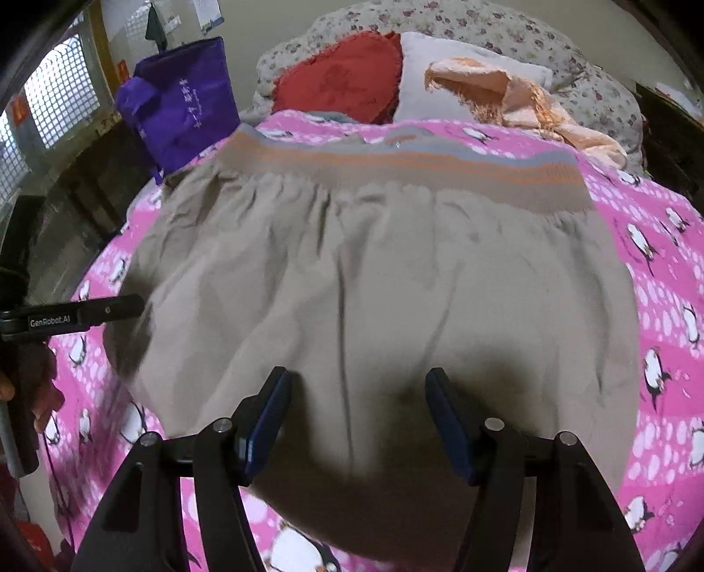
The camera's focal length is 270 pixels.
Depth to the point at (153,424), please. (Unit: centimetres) roughly 16.7 cm
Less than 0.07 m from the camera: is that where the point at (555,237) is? no
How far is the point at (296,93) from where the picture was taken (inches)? roughly 22.4 in
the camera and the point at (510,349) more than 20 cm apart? no
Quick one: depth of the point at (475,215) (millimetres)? roughly 157 mm
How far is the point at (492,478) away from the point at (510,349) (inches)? roughly 3.1 in
